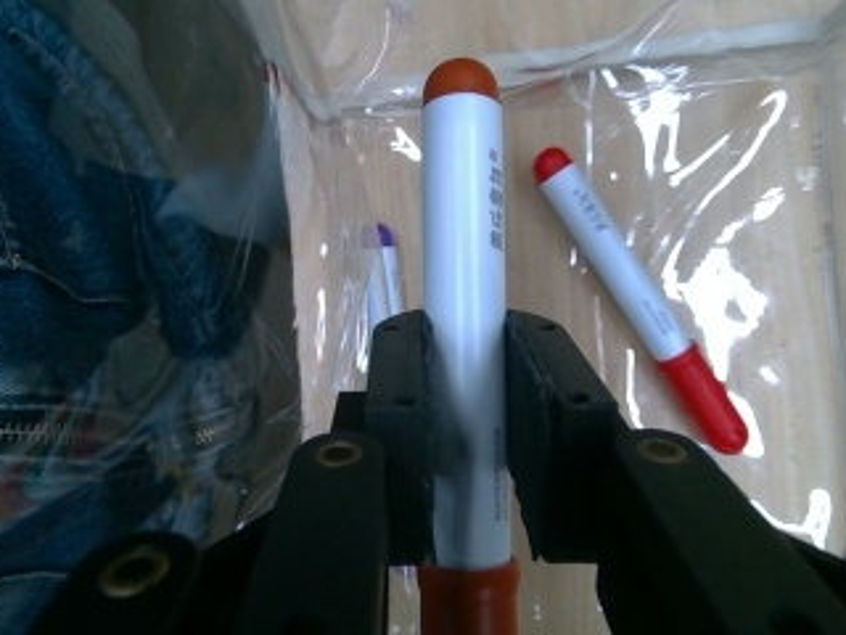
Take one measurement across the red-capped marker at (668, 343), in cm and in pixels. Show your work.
Real size ≈ 13.4 cm
Endpoints: (542, 152), (739, 450)
Size in the image = √((739 − 542)² + (450 − 152)²) = 357 px
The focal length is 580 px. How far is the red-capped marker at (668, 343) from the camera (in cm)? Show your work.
Depth = focal length × real size ÷ size in the image = 580 × 13.4 ÷ 357 = 21.8 cm
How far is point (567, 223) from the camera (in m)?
0.22
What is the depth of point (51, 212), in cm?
20.6
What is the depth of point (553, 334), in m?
0.10
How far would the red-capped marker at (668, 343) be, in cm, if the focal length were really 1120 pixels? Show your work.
Depth = focal length × real size ÷ size in the image = 1120 × 13.4 ÷ 357 = 42.0 cm
